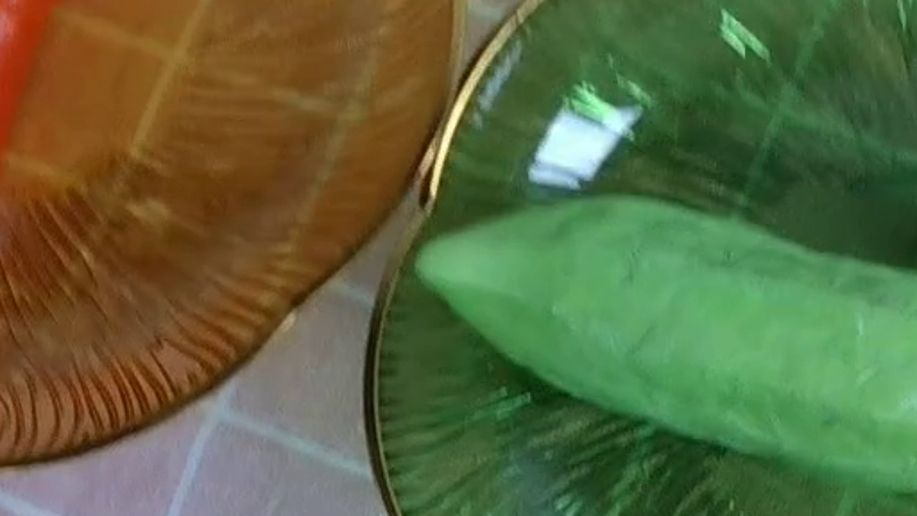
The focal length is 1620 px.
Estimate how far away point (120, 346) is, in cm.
38.6
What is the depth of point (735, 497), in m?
0.38
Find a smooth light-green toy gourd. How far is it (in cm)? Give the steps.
Pixel: (817, 359)
Edge pixels: (690, 436), (748, 224)
Size in pixels = √((748 − 690)² + (436 − 224)²) = 220 px
Real size ≈ 4.7 cm
Distance from the camera = focal length × real size ÷ size in pixels = 1620 × 4.7 ÷ 220 = 34.6 cm
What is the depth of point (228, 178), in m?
0.40
